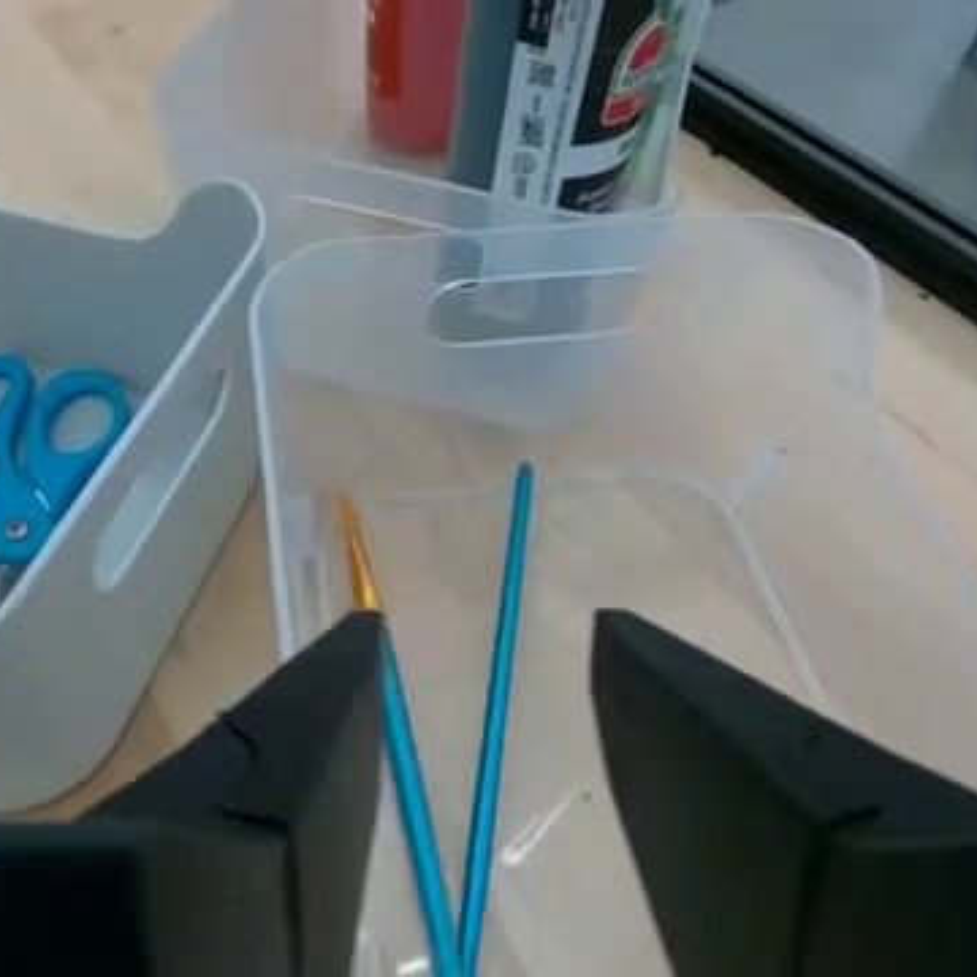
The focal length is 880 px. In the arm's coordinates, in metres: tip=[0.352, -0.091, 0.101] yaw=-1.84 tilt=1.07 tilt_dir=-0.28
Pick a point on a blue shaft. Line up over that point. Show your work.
Blue shaft: pixel (479, 872)
Going straight down, the gripper lands at: (446, 890)
Gap right in the image ≈ 0.007 m
Gap up in the image ≈ 0.003 m
Image right, in the arm's axes = (cos(yaw), sin(yaw)) = (cos(-1.84), sin(-1.84)) = (-0.266, -0.964)
Image up, in the arm's axes = (-sin(yaw), cos(yaw)) = (0.964, -0.266)
Move = gap right × image right + gap up × image up = 0.007 × (-0.266, -0.964) + 0.003 × (0.964, -0.266) = (0.001, -0.008) m
New position = tip + move = (0.352, -0.091) + (0.001, -0.008) = (0.353, -0.099) m
Length of the move = √(0.001² + (-0.008)²) = 0.008 m
Already lined up (within 0.02 m)? 0.008 < 0.02, so yes
